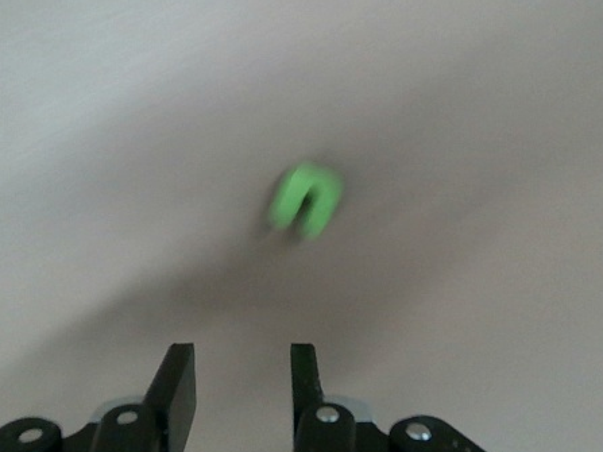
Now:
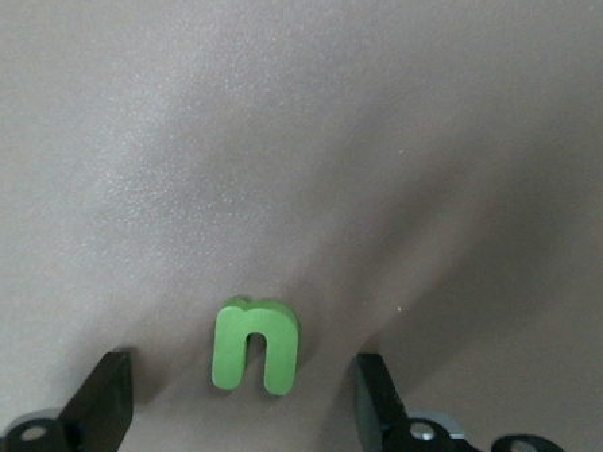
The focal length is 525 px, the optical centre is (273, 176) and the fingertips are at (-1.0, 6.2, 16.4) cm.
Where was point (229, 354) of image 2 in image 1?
[289, 202]
